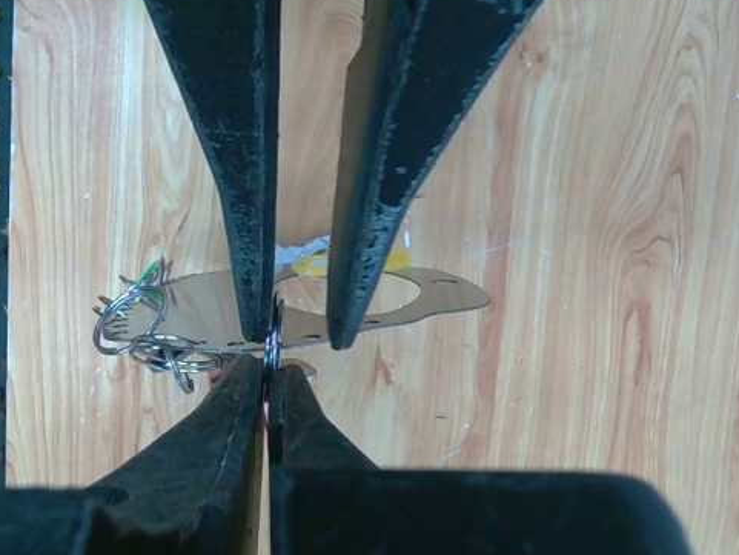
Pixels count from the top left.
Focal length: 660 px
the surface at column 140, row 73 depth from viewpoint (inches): 12.9
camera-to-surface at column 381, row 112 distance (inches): 3.6
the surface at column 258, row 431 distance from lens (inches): 4.2
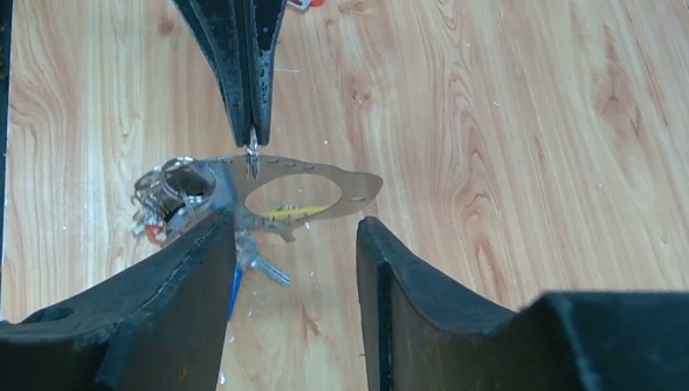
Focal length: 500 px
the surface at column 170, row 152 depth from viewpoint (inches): 14.7
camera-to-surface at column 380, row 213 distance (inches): 16.2
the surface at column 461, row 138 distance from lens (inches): 17.9
